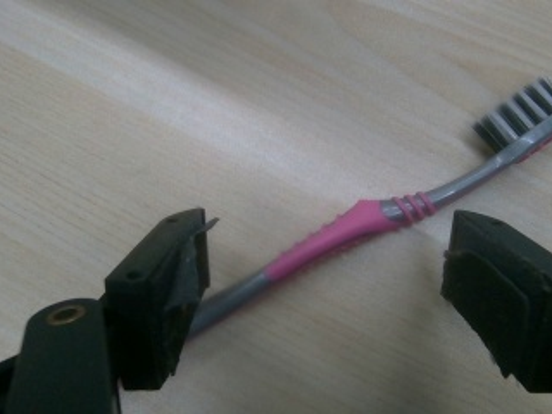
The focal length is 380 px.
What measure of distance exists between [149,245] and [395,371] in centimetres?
8.1

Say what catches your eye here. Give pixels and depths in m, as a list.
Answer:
- toothbrush (376, 218): 0.113 m

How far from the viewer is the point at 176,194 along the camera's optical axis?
4.93 inches

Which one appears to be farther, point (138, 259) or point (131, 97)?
point (131, 97)

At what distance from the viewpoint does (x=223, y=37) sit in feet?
0.44

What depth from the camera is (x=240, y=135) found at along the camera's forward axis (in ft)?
0.42

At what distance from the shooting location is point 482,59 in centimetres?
12.5

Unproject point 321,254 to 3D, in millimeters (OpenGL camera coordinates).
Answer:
(14, -14, -113)

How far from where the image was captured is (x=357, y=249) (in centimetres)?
11.7

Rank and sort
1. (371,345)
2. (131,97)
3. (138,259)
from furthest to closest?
(131,97) > (371,345) > (138,259)

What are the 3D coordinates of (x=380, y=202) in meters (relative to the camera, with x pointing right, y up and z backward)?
(0.033, 0.001, -0.115)

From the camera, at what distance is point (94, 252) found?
12.4 centimetres

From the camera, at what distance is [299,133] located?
0.412ft

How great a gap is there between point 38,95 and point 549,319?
16.2 centimetres

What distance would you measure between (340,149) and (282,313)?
5.6 centimetres

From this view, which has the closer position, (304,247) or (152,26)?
(304,247)

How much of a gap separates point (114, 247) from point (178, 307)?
0.185 feet

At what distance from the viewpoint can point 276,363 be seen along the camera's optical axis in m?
0.11
